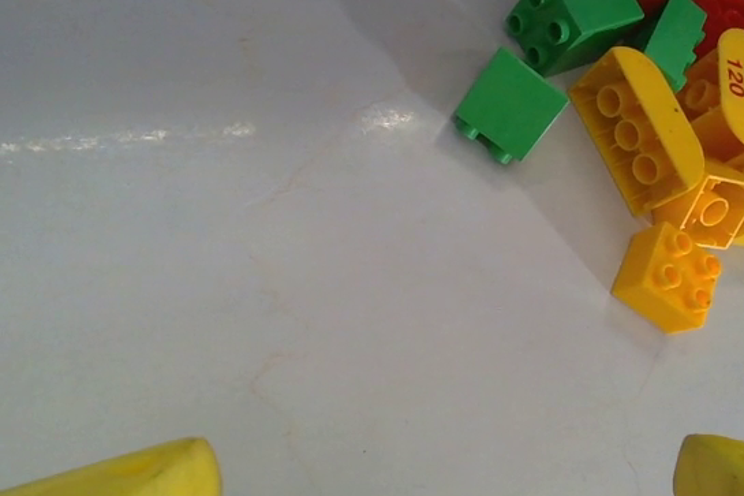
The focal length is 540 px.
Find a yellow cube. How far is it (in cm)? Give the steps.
Position in the image: (625, 104)
Opposite edges: (602, 58), (676, 197)
Apparent span = √((676 - 602)² + (197 - 58)²) = 157 px
Actual span ≈ 6.3 cm
Distance from the camera = focal length × actual span / apparent span = 540 × 6.3 / 157 = 21.7 cm
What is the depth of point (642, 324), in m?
0.22
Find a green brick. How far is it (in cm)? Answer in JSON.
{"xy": [578, 8], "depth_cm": 20.8}
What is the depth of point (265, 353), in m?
0.16
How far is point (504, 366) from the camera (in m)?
0.19
